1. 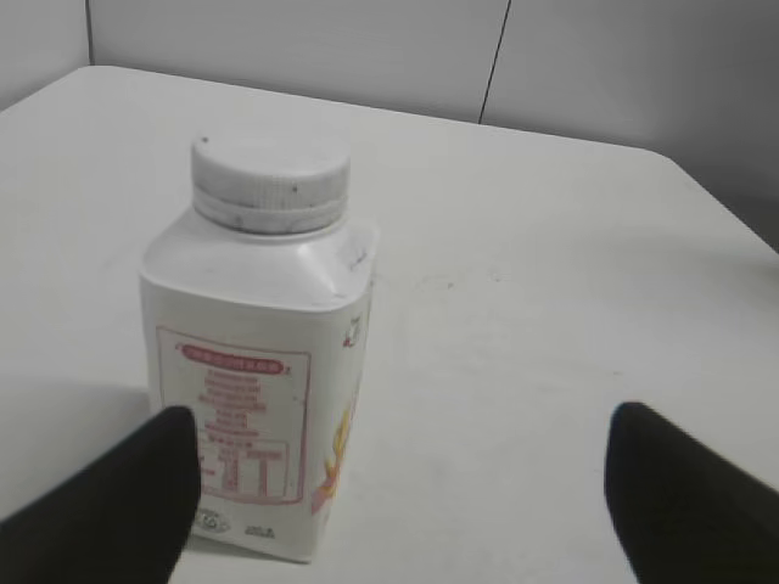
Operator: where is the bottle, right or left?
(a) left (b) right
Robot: a
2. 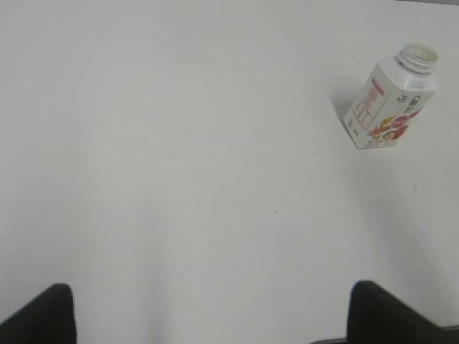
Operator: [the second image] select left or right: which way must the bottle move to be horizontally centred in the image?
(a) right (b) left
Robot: b
